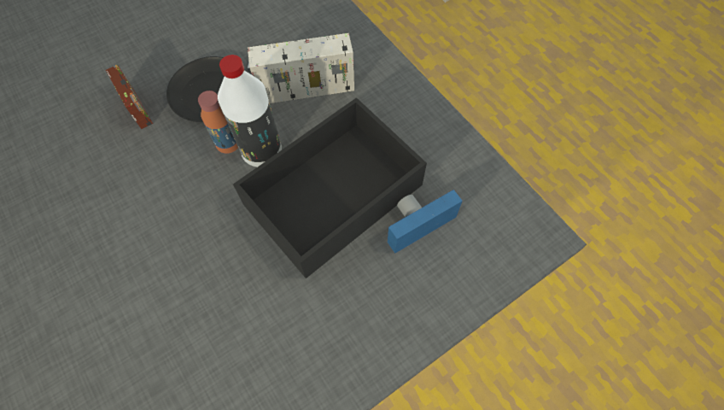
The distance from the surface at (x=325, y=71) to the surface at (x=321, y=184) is 7.7 in.
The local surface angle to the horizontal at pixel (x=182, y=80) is 26°.
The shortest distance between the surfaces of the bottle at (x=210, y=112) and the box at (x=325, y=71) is 2.9 in.
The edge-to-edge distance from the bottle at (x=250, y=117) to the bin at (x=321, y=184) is 1.3 in.
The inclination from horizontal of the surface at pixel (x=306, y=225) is 0°.
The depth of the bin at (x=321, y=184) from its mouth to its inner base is 2.5 in.
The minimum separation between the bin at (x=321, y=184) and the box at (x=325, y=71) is 2.8 in.
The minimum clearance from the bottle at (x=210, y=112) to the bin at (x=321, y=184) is 3.7 in.
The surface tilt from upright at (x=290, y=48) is 90°.
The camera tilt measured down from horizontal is 64°.
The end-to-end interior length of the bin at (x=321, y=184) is 9.0 in.
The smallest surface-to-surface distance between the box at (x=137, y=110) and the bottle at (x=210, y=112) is 4.8 in.
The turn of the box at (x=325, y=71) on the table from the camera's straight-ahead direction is 81°.
